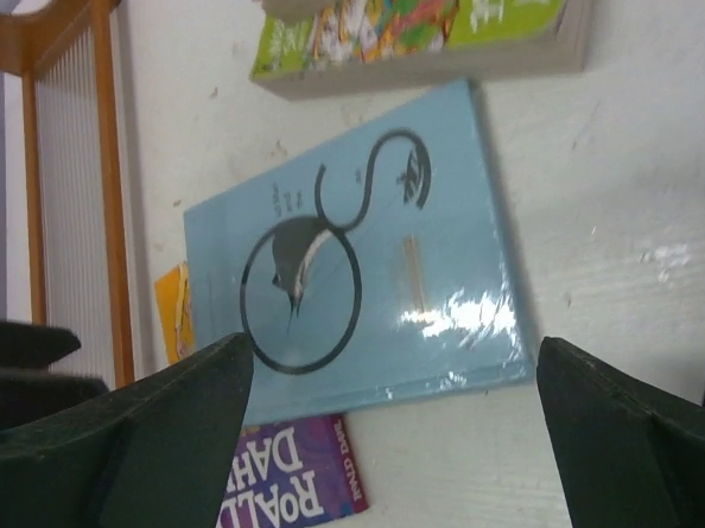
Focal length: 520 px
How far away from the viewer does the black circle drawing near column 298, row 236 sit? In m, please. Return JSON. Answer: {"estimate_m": 0.298}
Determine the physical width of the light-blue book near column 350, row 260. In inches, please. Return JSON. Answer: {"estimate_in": 5.9}
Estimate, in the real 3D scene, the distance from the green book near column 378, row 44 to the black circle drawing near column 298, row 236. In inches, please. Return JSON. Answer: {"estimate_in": 4.4}
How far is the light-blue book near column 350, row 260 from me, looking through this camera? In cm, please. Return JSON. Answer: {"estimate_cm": 27.7}
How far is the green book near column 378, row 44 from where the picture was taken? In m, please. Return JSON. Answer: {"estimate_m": 0.266}
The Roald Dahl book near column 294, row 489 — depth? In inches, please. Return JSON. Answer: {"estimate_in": 11.8}
